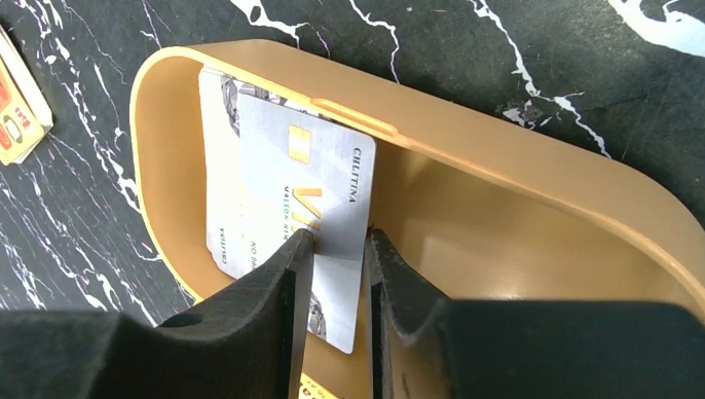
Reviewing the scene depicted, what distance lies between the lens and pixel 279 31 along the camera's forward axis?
0.537 feet

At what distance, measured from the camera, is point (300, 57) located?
5.57 inches

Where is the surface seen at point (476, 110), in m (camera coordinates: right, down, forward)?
(0.037, -0.027, 0.132)

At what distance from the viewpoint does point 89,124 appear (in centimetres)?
27.7

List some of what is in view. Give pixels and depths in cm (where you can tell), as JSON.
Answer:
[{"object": "top card", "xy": [325, 176], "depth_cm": 13.8}, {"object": "tan tin", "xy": [542, 204]}, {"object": "cards", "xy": [222, 182], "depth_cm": 17.0}]

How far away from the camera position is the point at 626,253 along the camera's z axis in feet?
0.398

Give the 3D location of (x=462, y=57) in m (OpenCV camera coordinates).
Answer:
(0.032, -0.042, 0.129)

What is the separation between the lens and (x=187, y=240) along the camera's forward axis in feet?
0.630

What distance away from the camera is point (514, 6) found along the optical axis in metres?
0.116

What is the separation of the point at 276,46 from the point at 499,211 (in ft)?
0.296

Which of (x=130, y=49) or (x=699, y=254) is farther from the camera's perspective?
(x=130, y=49)

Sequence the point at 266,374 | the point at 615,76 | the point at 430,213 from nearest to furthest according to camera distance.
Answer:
1. the point at 266,374
2. the point at 615,76
3. the point at 430,213

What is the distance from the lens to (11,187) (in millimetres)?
407

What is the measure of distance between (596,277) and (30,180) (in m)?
0.422

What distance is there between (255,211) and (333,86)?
0.063 m

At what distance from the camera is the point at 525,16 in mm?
115

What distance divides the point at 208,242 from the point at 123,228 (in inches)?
5.63
